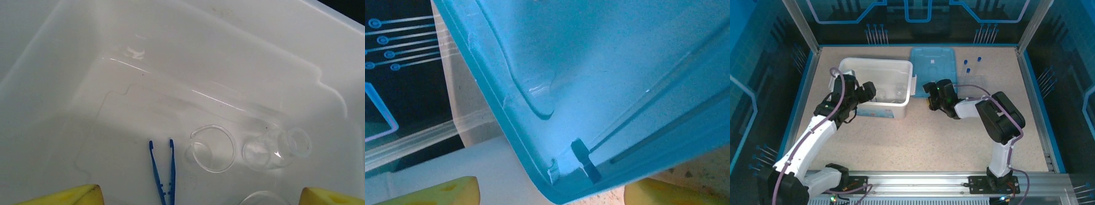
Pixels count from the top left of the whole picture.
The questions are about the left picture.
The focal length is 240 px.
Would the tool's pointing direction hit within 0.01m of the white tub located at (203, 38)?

no

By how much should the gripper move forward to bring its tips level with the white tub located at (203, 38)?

18.7cm ahead.

